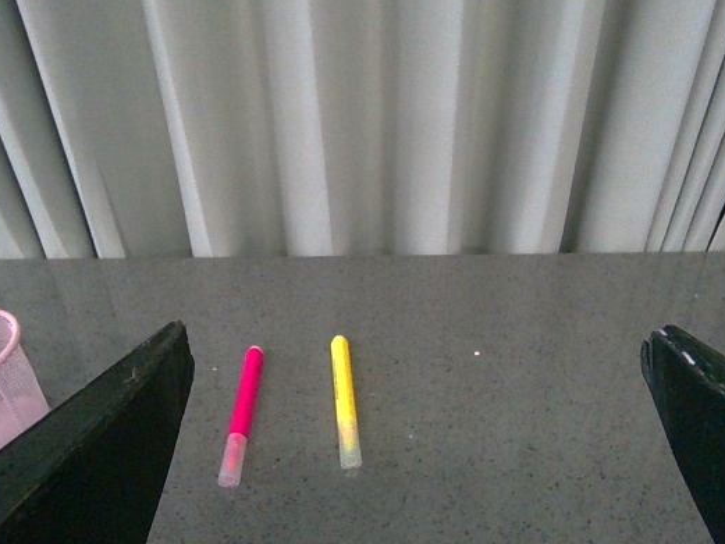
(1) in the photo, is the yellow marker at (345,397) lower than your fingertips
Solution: Yes.
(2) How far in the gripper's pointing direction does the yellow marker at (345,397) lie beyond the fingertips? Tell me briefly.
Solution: Looks like 0.245 m.
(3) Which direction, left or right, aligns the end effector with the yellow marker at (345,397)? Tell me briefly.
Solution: My answer: left.
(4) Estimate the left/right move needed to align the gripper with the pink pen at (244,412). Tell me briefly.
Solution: 0.104 m left, approximately.
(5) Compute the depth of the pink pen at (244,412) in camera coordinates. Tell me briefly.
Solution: Maybe 0.441 m.
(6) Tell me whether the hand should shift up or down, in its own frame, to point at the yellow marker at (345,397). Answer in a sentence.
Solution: It's down in the gripper's frame.
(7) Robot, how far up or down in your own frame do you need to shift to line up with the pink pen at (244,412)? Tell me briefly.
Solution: 0.286 m down in the wrist view.
